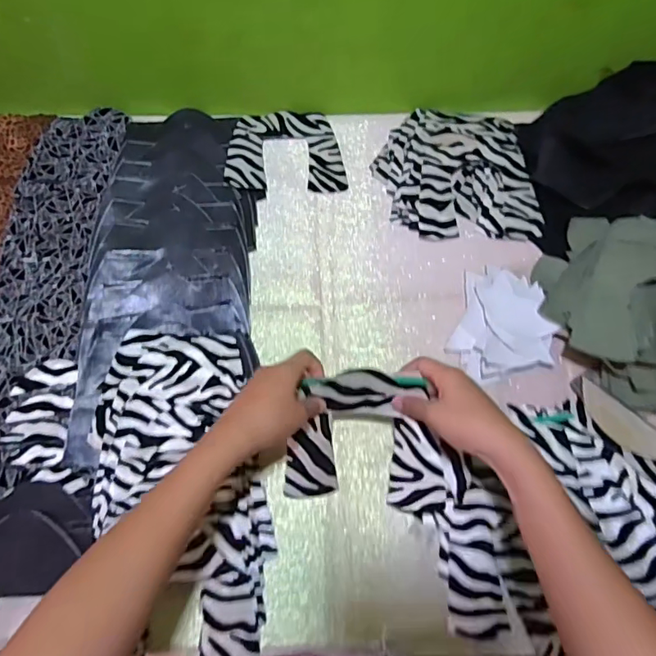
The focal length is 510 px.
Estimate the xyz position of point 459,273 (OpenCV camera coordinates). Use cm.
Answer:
(15.2, -6.8, 60.9)

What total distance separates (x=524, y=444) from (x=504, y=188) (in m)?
0.336

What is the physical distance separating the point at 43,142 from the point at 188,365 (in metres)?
0.372

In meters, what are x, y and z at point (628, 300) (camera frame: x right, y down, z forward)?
(0.311, -0.032, 0.554)

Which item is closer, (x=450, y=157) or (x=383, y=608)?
(x=383, y=608)

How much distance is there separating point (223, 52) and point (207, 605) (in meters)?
0.586

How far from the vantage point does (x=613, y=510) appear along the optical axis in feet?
1.701

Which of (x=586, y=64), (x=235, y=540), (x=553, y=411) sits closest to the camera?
(x=235, y=540)

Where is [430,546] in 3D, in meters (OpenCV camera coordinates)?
(0.095, 0.203, 0.526)

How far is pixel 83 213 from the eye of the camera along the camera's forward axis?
59.1 centimetres

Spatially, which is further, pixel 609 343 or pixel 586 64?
pixel 586 64

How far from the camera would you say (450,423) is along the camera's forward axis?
451 mm

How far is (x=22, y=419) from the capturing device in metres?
0.523

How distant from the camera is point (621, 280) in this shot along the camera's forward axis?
565 mm

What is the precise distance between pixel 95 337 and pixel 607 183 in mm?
616

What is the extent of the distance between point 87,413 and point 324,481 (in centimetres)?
24.6

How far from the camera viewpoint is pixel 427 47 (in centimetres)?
62.9

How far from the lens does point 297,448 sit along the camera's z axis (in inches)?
20.08

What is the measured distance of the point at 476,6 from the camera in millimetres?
589

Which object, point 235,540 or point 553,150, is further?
point 553,150

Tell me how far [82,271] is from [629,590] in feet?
1.873

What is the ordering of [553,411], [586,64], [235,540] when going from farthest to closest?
[586,64], [553,411], [235,540]

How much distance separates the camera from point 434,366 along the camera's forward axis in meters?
0.487
